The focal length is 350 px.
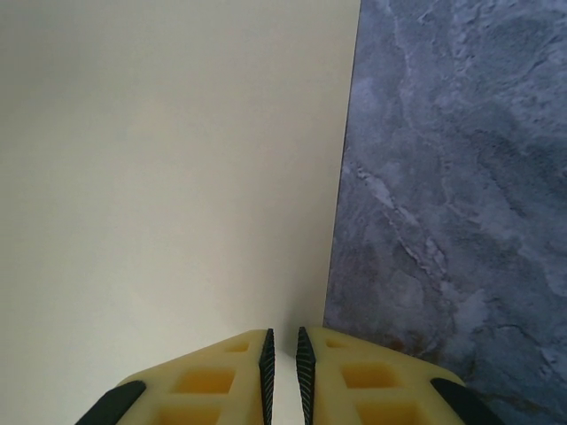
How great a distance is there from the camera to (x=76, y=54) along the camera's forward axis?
0.411 feet

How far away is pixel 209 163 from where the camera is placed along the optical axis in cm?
10.2

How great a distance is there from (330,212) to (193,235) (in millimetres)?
47

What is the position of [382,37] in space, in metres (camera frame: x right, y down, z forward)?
(0.021, -0.038, 0.074)

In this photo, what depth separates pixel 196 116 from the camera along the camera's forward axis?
0.333 feet

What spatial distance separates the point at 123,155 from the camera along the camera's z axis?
12.0 centimetres

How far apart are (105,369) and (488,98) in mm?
164

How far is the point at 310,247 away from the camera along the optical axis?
3.51 inches

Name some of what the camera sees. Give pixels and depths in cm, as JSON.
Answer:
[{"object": "sheet", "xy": [177, 177], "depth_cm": 10.9}]

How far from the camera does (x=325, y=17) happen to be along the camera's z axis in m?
0.079

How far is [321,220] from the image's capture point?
8.7cm

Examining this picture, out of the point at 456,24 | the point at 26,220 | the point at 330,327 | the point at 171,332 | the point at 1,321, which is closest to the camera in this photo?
the point at 456,24

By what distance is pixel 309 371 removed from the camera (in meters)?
0.078

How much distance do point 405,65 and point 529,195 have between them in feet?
0.117

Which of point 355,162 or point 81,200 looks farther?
point 81,200

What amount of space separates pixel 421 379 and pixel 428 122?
0.050 metres

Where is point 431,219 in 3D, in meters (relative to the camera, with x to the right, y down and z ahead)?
(0.032, 0.001, 0.074)

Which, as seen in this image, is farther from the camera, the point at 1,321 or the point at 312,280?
the point at 1,321
